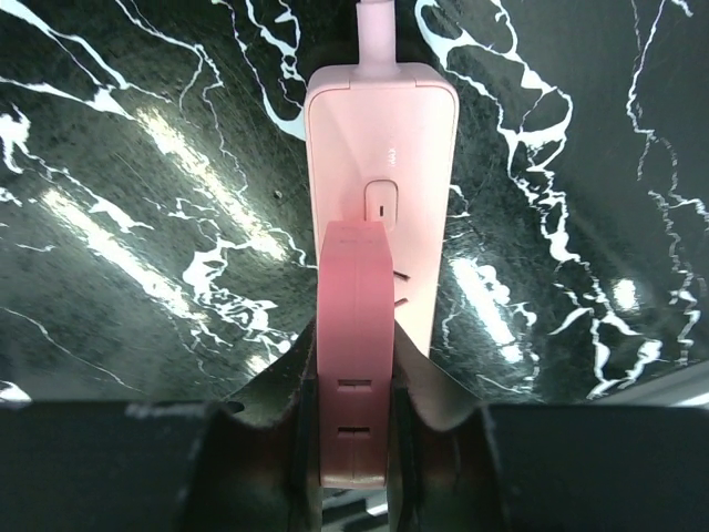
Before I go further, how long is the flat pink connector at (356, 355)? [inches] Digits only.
2.7

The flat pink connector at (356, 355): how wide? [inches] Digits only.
0.7

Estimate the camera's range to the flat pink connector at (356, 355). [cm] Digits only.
9.9

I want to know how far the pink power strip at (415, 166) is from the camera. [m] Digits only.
0.131

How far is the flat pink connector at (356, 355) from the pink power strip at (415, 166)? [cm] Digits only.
6.2

